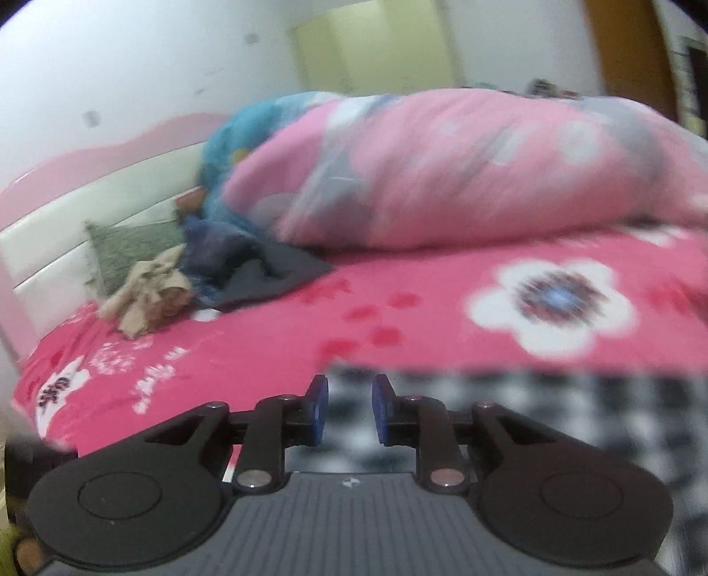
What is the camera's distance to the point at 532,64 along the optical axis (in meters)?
1.498

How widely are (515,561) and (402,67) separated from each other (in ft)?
7.242

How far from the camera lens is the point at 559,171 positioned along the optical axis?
1.504ft

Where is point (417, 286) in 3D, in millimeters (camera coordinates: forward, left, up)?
(520, -109, 28)

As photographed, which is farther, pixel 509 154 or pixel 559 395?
pixel 509 154

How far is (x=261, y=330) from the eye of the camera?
1.704 ft

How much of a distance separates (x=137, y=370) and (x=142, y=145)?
42.50 inches

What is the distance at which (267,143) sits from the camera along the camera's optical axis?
0.642 meters

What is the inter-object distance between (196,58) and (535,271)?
1802 mm

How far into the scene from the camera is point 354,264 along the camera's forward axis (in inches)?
25.62

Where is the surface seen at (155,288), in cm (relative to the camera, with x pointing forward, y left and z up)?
(57.3, 38.3, 3.1)

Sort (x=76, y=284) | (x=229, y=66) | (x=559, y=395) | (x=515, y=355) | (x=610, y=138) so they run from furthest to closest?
(x=229, y=66), (x=76, y=284), (x=610, y=138), (x=515, y=355), (x=559, y=395)

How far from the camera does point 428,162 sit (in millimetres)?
520

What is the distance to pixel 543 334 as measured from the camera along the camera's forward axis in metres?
0.349

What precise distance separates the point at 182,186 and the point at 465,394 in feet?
4.442

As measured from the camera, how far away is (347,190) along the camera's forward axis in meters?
0.574

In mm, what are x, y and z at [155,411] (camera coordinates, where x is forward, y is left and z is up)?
(384, 268, -148)

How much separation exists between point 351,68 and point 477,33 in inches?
36.64

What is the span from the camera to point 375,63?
5.455 ft

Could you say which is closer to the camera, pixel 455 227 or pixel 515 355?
pixel 515 355

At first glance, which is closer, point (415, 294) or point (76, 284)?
point (415, 294)

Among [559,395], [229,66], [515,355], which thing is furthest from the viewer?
[229,66]

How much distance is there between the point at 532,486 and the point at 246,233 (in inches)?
28.52
